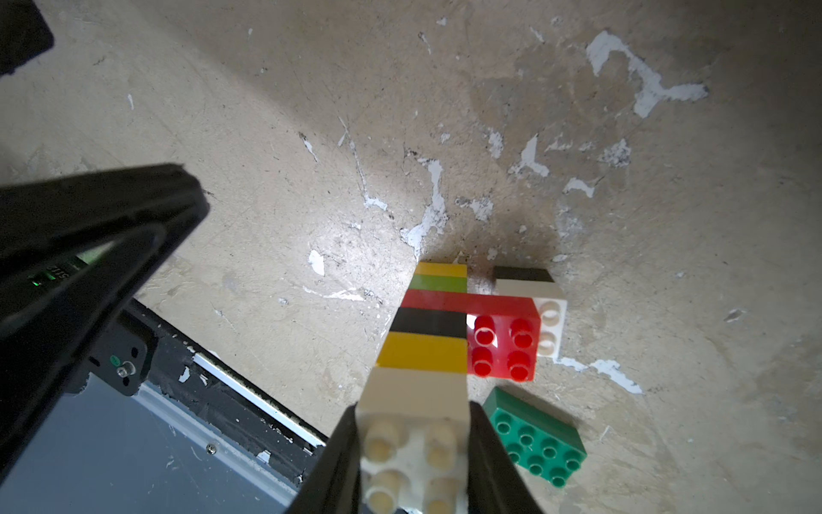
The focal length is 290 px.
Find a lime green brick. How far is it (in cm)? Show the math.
Position in the image: (455, 284)
Edges: (411, 281), (466, 285)
Size in the image = √((466 − 411)² + (285 − 281)²) = 55 px
True size ≈ 3.0 cm
Depth = focal length × true size / size in the image = 290 × 3.0 / 55 = 15.8 cm
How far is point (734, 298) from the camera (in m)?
0.162
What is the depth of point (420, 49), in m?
0.159
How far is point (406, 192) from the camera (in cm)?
18.0
